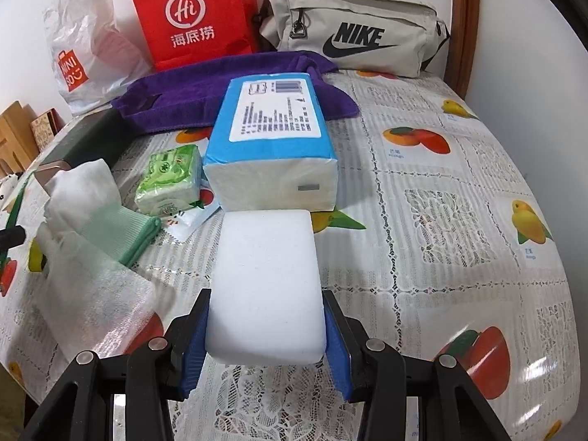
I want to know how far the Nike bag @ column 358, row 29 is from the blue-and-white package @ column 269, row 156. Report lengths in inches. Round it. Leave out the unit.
15

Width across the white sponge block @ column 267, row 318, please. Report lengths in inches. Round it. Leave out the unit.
2

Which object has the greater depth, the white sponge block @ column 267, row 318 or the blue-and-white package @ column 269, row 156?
blue-and-white package

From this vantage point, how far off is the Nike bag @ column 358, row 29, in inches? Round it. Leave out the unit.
13

